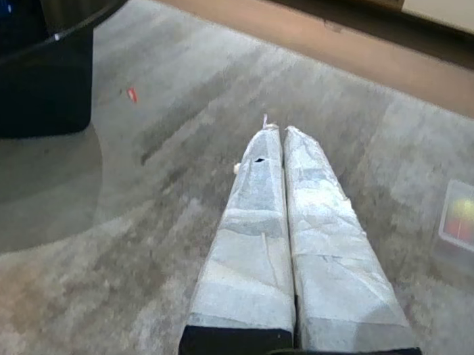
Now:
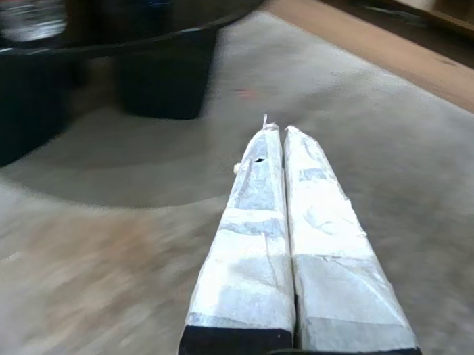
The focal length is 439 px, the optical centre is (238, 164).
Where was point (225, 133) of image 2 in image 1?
[116, 142]
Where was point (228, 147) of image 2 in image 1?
[123, 157]
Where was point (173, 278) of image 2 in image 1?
[75, 324]
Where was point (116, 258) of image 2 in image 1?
[5, 316]
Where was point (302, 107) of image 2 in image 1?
[200, 98]
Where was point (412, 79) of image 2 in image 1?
[305, 52]
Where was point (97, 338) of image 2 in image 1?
out of view
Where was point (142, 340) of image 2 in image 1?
out of view
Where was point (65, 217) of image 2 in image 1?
out of view
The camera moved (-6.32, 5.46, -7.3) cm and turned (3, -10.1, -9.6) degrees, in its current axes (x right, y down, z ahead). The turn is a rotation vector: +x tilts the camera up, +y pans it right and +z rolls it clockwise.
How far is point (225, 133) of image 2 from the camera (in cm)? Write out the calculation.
In image 1: (116, 142)
Lens distortion: small
Corrected for the turn = (116, 142) rotated by (-3, 10.1, 9.6) degrees = (199, 152)
Shift in x = 199 - 225 = -26 px
Pixels from centre = 199 - 238 = -39 px
Depth = (focal length * move right - pixels from centre * move ahead) / shift = (439 * (-6.32) - (-39) * (-7.3)) / (-26) = (-2774.48 - 284.7) / (-26) = -3059.18 / (-26) = 117.7 cm
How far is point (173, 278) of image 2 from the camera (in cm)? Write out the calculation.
In image 1: (75, 324)
Lens distortion: small
Corrected for the turn = (75, 324) rotated by (-3, 10.1, 9.6) degrees = (131, 319)
Shift in x = 131 - 173 = -42 px
Pixels from centre = 131 - 238 = -107 px
Depth = (focal length * move right - pixels from centre * move ahead) / shift = (439 * (-6.32) - (-107) * (-7.3)) / (-42) = (-2774.48 - 781.1) / (-42) = -3555.58 / (-42) = 84.7 cm
